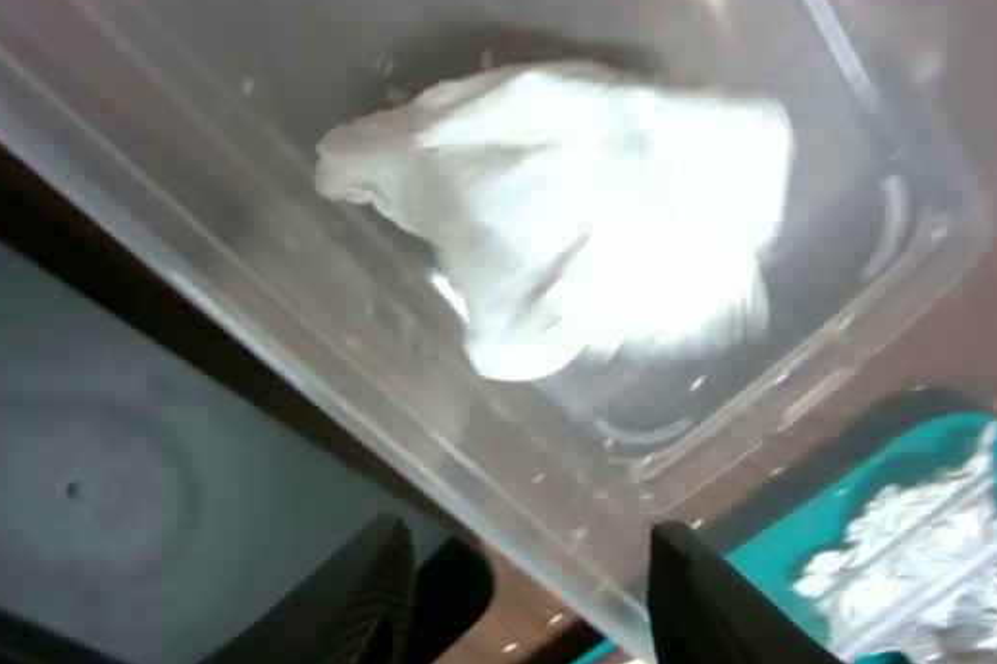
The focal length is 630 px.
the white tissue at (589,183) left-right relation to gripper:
right
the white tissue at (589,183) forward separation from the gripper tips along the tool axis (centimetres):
11.6
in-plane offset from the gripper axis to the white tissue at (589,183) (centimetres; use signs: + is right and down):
[1.7, -2.7]
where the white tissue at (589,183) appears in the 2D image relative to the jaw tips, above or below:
above
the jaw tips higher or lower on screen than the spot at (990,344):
lower
